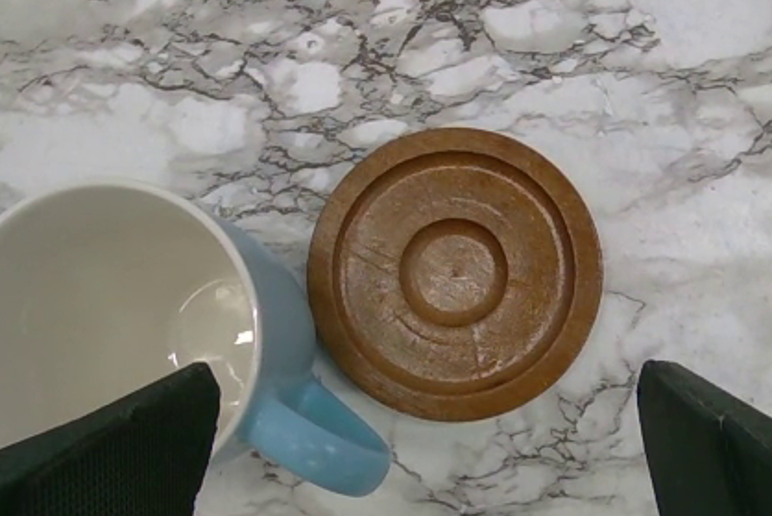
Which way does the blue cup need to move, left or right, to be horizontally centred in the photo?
right
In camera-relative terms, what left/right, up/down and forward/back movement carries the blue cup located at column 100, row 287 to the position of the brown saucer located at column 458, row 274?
right: 114mm, up: 5mm, forward: 43mm
